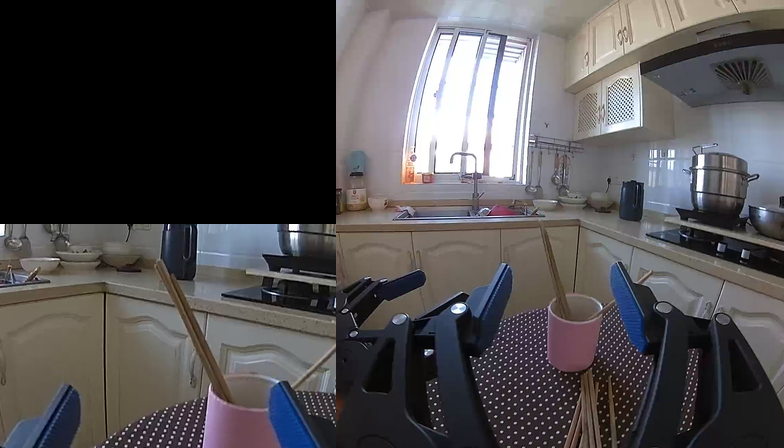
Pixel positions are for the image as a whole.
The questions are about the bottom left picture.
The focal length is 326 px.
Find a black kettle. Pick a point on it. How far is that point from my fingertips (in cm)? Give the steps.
Where the fingertips would meet: at (172, 389), depth ≈ 13.1 cm
Black kettle: at (178, 249), depth ≈ 122.9 cm
Ahead = object depth - fingertip depth = 122.9 - 13.1 = 109.8 cm
Right of the fingertips ≈ 1.8 cm
Down from the fingertips ≈ -24.3 cm
Distance = √(ahead² + right² + down²) = √(109.8² + 1.8² + (-24.3)²) = 112.5 cm
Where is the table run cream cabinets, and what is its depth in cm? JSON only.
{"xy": [42, 363], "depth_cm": 94.0}
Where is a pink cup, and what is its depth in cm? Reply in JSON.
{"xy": [239, 447], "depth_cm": 26.5}
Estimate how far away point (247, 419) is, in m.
0.258
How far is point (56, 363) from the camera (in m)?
0.981
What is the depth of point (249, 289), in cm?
105.4
